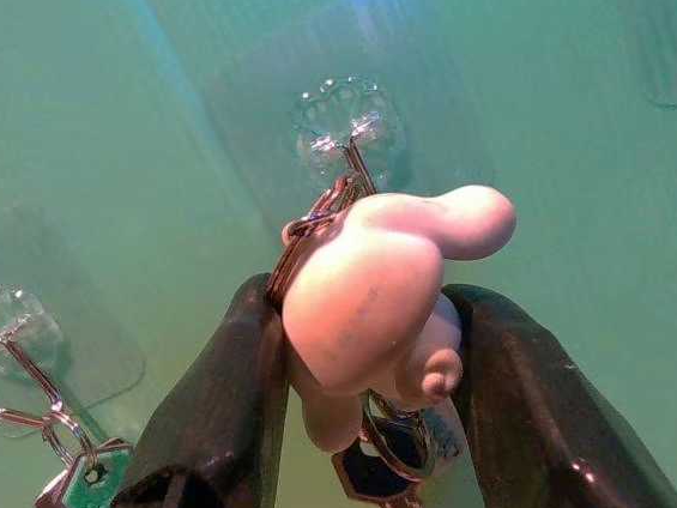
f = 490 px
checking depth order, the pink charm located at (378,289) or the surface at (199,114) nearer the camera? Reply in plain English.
It's the pink charm located at (378,289).

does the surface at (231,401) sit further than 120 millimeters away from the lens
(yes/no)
No.

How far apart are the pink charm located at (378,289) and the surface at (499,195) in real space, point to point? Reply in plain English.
Somewhere around 27 millimeters.

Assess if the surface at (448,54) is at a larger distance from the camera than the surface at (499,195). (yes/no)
Yes.

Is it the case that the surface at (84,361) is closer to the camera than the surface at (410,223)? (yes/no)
No.

